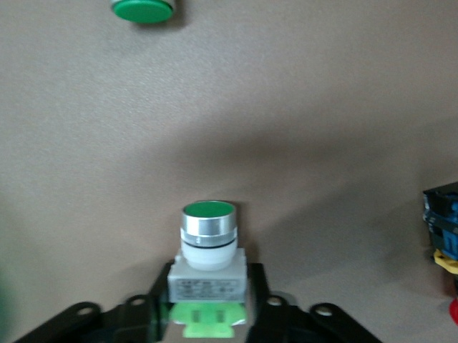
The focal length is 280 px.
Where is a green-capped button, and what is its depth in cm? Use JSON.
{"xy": [137, 11], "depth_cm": 11.6}
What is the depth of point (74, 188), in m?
0.149
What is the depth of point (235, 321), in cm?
13.4
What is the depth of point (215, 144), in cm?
14.5
